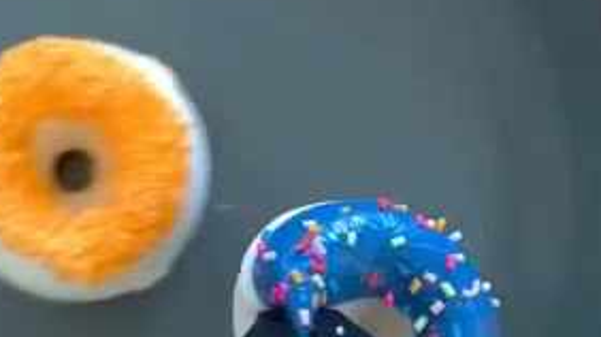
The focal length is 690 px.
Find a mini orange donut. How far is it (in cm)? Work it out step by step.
Position in the image: (75, 163)
Opposite edges: (44, 294), (106, 44)
Size in pixels = sqrt((106 - 44)**2 + (294 - 44)**2) = 258 px
Actual size ~ 4.9 cm
Distance from the camera = focal length * actual size / size in pixels = 690 * 4.9 / 258 = 13.1 cm
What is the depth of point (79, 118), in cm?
12.9
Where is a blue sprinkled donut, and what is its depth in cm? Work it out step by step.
Position in the image: (342, 252)
Opposite edges: (243, 260), (496, 320)
Size in pixels = sqrt((496 - 243)**2 + (320 - 260)**2) = 260 px
Actual size ~ 4.4 cm
Distance from the camera = focal length * actual size / size in pixels = 690 * 4.4 / 260 = 11.7 cm
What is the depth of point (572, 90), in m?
0.17
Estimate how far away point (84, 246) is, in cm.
12.7
